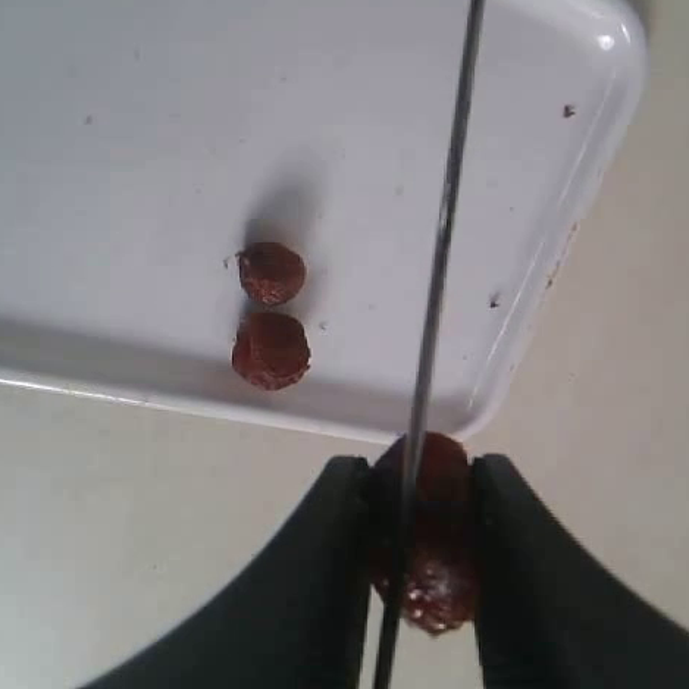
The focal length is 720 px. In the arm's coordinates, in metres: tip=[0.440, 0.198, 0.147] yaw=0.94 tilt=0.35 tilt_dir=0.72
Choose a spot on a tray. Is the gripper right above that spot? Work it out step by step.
Tray: at (140, 130)
Where the gripper would land: (422, 511)
Offset right in the picture: about -0.037 m
Offset up in the picture: about 0.034 m
Picture right, in the arm's axes = (cos(yaw), sin(yaw)) = (cos(0.94), sin(0.94)) = (0.590, 0.808)
Picture up, in the arm's axes = (-sin(yaw), cos(yaw)) = (-0.808, 0.590)
Move = offset right * picture right + offset up * picture up = -0.037 * (0.590, 0.808) + 0.034 * (-0.808, 0.590) = (-0.049, -0.010) m
Target = tip + move = (0.440, 0.198) + (-0.049, -0.010) = (0.391, 0.188) m
Distance to move = sqrt((-0.049)^2 + (-0.010)^2) = 0.050 m
Lined up (within 0.02 m)? 0.050 >= 0.02, so no
